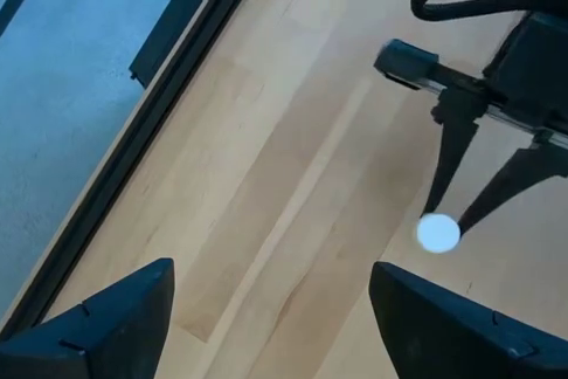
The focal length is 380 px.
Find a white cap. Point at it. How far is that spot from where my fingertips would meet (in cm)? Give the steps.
Where the fingertips would meet: at (274, 280), depth ≈ 11.0 cm
White cap: at (437, 233), depth ≈ 25.8 cm
Ahead = object depth - fingertip depth = 25.8 - 11.0 = 14.8 cm
Right of the fingertips ≈ 12.6 cm
Down from the fingertips ≈ -0.6 cm
Distance = sqrt(ahead^2 + right^2 + down^2) = sqrt(14.8^2 + 12.6^2 + (-0.6)^2) = 19.4 cm
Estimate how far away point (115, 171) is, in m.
0.37
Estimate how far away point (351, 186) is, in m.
0.34
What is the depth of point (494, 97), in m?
0.24
